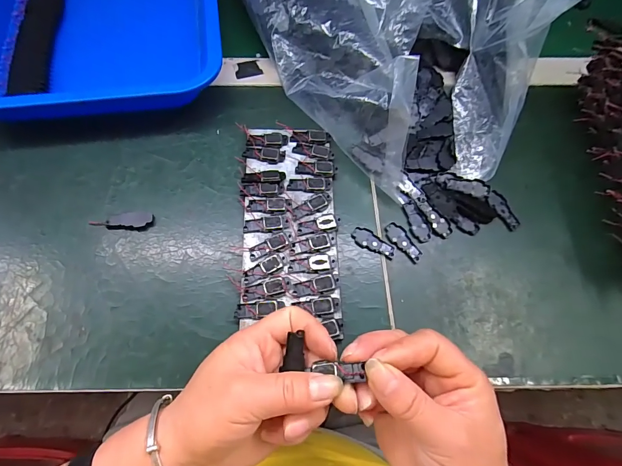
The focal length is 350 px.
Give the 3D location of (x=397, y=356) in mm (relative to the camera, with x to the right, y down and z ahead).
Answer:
(48, 71, 209)

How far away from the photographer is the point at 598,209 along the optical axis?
0.349 m

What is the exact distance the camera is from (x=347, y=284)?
0.298m

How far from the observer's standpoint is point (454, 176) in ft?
1.119

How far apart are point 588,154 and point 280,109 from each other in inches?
11.74

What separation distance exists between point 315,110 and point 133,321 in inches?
10.06

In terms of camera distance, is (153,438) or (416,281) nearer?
(153,438)

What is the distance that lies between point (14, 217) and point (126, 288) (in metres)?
0.124

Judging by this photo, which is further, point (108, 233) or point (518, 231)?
point (518, 231)

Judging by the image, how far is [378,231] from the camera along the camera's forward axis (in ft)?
1.052

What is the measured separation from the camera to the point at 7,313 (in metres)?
0.252

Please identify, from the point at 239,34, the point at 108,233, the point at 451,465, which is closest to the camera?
the point at 451,465

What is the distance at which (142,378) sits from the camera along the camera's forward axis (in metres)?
0.247

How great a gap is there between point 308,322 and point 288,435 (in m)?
0.064

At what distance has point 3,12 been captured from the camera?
14.26 inches

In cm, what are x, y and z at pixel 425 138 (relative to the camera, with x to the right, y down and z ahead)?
(11.0, -9.3, 36.2)

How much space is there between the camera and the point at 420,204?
33.2 cm

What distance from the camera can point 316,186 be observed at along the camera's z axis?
319mm

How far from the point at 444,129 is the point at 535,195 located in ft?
0.333

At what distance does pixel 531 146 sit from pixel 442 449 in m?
0.306

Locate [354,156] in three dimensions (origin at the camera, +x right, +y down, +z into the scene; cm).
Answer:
(4.0, -7.3, 34.3)

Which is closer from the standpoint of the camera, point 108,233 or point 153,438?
point 153,438

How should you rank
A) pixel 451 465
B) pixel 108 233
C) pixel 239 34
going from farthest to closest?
pixel 239 34 → pixel 108 233 → pixel 451 465
